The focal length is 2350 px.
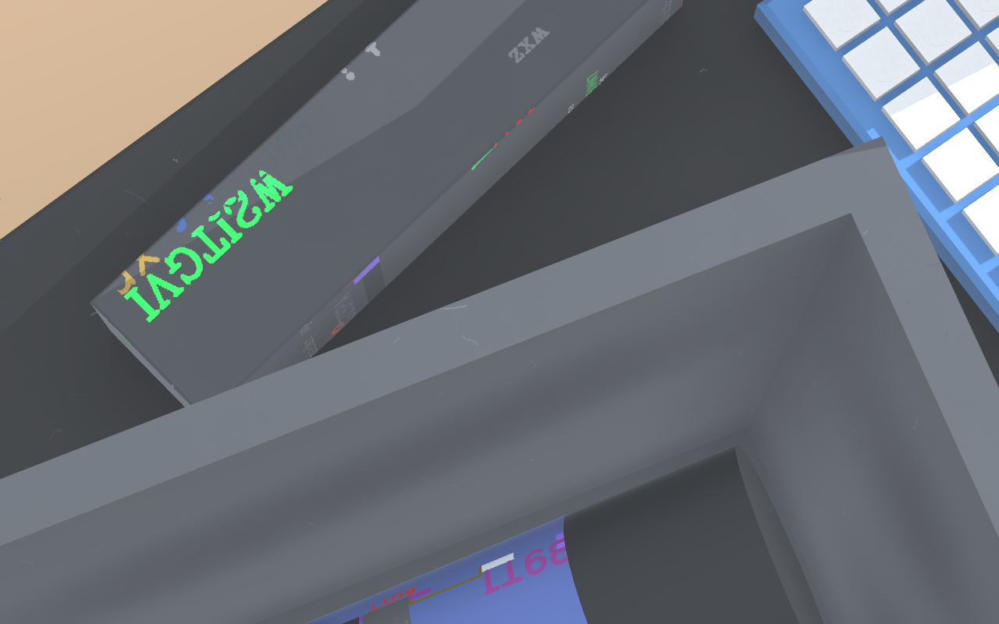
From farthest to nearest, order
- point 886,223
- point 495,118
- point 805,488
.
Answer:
point 495,118, point 805,488, point 886,223

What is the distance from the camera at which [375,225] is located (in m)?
0.652

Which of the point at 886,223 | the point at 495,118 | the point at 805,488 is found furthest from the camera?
the point at 495,118

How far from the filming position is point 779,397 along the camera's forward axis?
0.607 metres

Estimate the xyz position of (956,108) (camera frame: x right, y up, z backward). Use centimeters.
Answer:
(13.3, 5.9, -68.3)

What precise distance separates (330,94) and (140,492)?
23.3 centimetres

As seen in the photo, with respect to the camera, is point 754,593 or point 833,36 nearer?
point 754,593

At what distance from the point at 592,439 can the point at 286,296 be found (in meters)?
0.107

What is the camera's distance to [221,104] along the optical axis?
700 millimetres

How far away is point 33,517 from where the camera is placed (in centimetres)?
44.8

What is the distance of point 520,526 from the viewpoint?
2.182 feet

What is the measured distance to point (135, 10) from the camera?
3.602 feet

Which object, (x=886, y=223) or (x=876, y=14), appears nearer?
(x=886, y=223)

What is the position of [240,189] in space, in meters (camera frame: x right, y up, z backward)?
(-0.072, 0.034, -0.655)

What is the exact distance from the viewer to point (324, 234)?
65.2 cm

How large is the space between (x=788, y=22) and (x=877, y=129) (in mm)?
41

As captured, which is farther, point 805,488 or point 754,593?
point 805,488

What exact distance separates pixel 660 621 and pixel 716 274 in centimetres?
7.2

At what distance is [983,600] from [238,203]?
0.262 metres

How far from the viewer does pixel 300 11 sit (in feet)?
4.056

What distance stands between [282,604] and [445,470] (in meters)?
0.114

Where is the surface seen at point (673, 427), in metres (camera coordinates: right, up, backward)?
(0.046, -0.030, -0.621)

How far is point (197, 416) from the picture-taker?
17.80 inches
